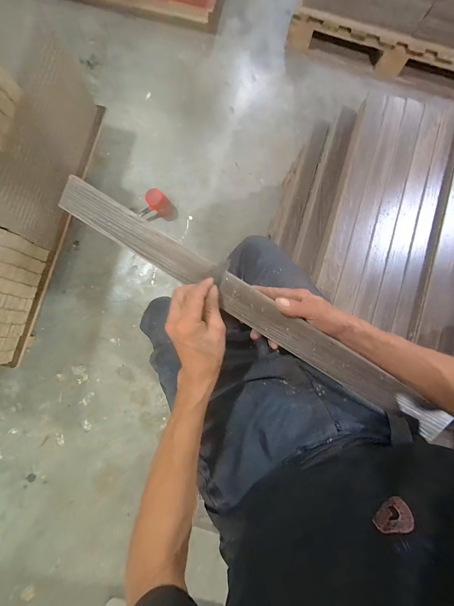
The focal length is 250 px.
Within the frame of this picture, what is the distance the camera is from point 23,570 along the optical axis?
1055 mm

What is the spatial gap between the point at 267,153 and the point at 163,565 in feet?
5.095

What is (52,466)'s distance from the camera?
1.084m

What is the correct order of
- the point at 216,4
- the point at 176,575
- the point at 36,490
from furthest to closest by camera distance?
the point at 216,4 > the point at 36,490 > the point at 176,575

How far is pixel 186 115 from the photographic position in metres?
1.275

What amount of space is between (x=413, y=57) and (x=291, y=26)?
722 mm

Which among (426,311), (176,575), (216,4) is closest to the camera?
(176,575)

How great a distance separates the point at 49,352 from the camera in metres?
1.134

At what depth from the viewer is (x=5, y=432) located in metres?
1.076

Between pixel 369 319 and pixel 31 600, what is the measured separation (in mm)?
1829

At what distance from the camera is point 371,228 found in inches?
25.14

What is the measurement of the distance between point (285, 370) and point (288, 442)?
11.1 centimetres

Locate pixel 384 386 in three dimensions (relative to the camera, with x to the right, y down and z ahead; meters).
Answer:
(0.228, 0.122, 0.359)

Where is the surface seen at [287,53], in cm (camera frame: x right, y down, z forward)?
(35.0, -143.8, 142.6)

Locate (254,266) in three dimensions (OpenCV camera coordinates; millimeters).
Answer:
(58, -77, 516)

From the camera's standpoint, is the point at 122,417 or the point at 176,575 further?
the point at 122,417

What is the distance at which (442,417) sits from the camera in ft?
1.174

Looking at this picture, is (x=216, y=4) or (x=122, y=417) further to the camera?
(x=216, y=4)

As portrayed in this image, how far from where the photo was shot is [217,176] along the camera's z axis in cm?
125.3

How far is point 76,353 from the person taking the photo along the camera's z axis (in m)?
1.138

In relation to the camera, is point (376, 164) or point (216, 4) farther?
point (216, 4)

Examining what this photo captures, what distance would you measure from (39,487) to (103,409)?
17.31 inches

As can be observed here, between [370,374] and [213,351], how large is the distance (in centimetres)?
23.3
